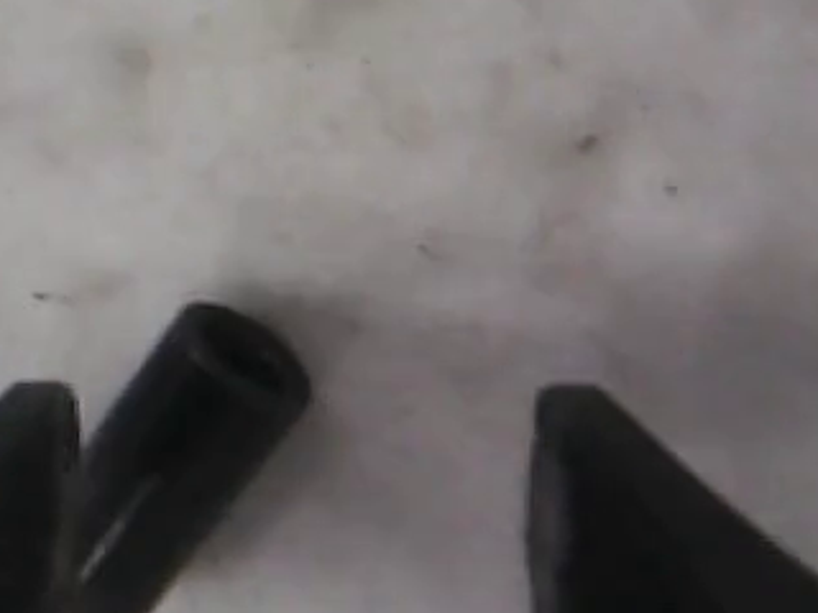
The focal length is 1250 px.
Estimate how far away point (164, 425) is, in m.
0.136
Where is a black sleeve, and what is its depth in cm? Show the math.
Position in the image: (187, 455)
Edge pixels: (102, 419), (229, 514)
Apparent span = √((229 - 102)² + (514 - 419)²) = 159 px
Real span ≈ 1.8 cm
Depth = focal length · real span / apparent span = 1250 · 1.8 / 159 = 14.2 cm
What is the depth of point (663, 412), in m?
0.137
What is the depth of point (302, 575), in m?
0.150
